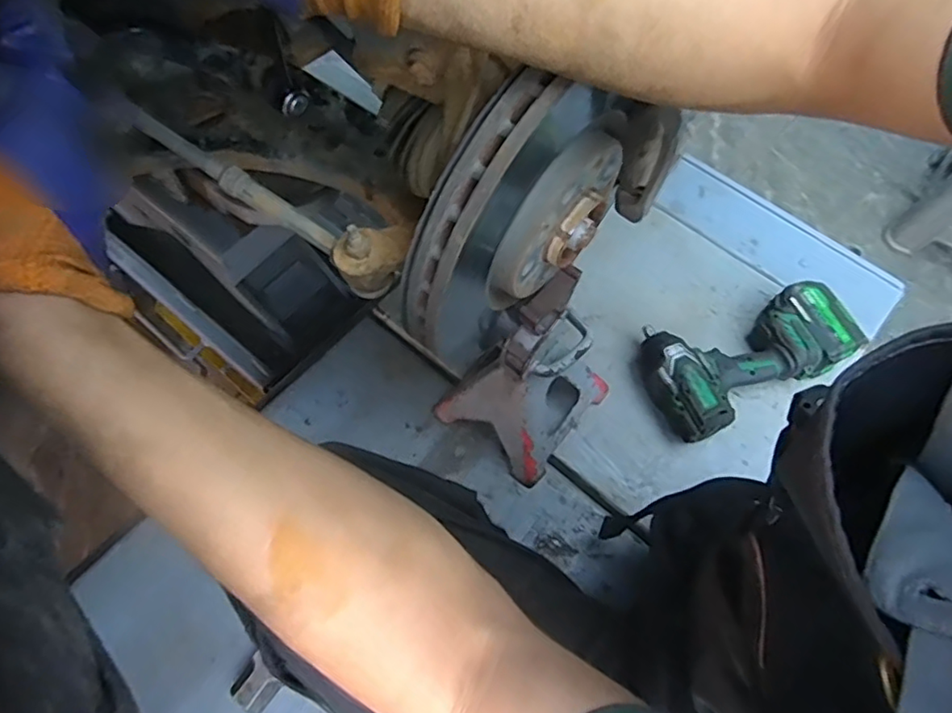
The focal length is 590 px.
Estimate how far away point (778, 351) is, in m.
0.78
